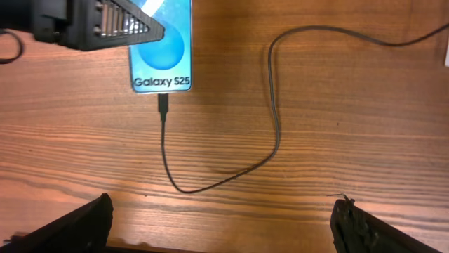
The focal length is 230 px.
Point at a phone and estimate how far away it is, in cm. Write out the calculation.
Pixel: (159, 58)
Opposite edges: (129, 46), (191, 46)
Apparent size = 191 - 129 = 62 px
Physical size ≈ 6.9 cm
Depth = focal length · physical size / apparent size = 230 · 6.9 / 62 = 25.6 cm
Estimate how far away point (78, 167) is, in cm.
42.6
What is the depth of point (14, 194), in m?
0.46
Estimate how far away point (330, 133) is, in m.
0.34
